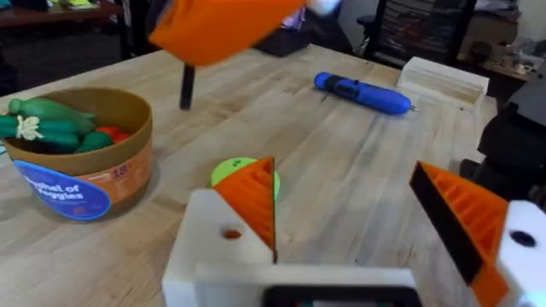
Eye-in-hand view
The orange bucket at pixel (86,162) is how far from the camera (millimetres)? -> Somewhere near 280 mm.
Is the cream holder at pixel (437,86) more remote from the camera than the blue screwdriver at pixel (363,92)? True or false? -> True.
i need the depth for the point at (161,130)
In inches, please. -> Approximately 19.6 in.
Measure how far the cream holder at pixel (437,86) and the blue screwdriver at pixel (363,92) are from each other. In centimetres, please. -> That's roughly 23.9 cm.
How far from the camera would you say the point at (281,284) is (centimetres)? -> 8.2 cm, roughly.
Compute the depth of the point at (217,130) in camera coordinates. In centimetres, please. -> Maybe 51.8 cm.
